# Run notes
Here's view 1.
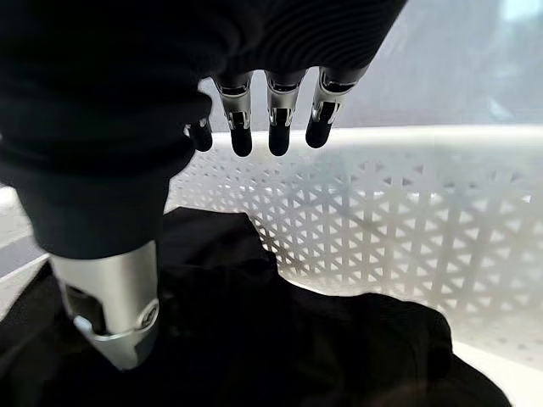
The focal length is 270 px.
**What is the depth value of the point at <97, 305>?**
2.7 inches

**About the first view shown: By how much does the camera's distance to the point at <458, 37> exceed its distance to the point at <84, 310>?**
8.6 inches

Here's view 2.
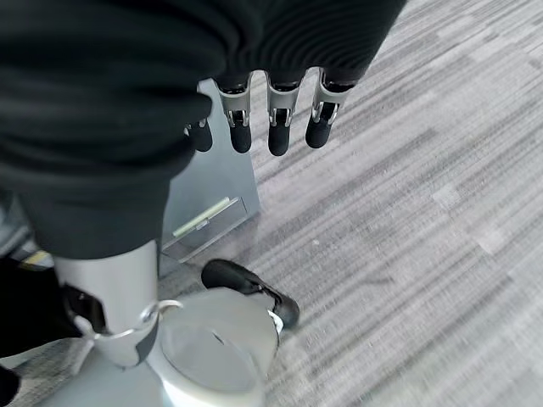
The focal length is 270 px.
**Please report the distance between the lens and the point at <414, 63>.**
26.0 inches

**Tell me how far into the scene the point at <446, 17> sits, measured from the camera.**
28.1 inches

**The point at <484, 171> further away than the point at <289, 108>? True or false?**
true

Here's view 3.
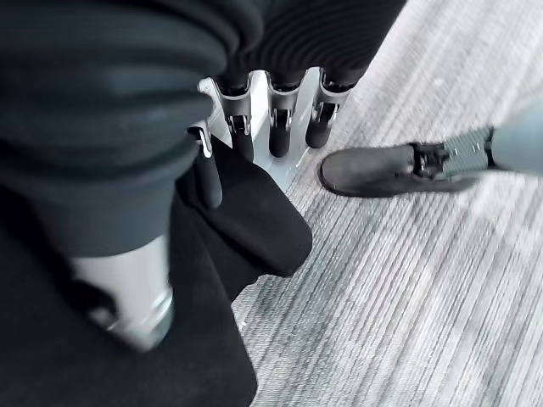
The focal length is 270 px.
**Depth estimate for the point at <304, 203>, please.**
15.1 inches

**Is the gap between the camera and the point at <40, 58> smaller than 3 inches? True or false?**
true

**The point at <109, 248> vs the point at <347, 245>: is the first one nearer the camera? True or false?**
true

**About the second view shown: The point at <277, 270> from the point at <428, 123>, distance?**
18.5 inches

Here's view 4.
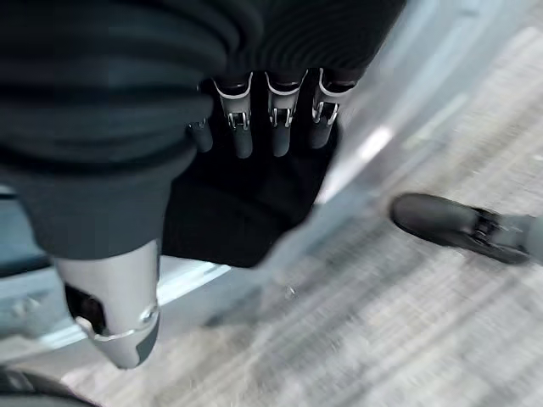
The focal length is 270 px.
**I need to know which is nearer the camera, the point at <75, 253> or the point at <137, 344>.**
the point at <75, 253>

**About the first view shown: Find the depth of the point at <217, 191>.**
10.8 inches

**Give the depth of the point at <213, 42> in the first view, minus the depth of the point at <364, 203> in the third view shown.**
-12.7 inches

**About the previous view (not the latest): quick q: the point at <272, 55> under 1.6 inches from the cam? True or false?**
false

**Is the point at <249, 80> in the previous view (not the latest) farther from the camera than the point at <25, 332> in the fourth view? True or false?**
false

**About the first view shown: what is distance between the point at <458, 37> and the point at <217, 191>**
12.1 inches

